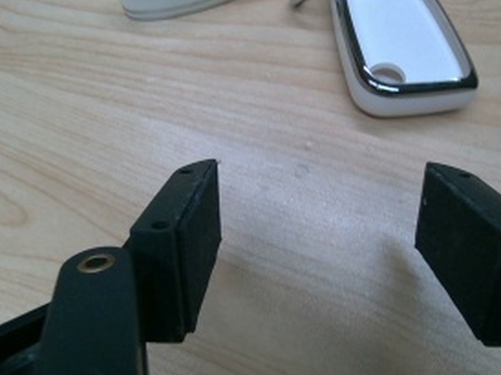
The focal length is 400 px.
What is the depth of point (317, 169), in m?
0.129
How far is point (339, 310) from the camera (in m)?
0.109
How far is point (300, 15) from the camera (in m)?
0.163
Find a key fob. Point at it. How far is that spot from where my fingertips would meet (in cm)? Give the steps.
Where the fingertips would meet: pixel (317, 200), depth ≈ 11.2 cm
Key fob: pixel (408, 72), depth ≈ 13.1 cm
Forward = object depth − fingertip depth = 13.1 − 11.2 = 1.9 cm
Right of the fingertips ≈ 3.2 cm
Down from the fingertips ≈ -4.1 cm
Straight-line distance = √(forward² + right² + down²) = √(1.9² + 3.2² + (-4.1)²) = 5.5 cm
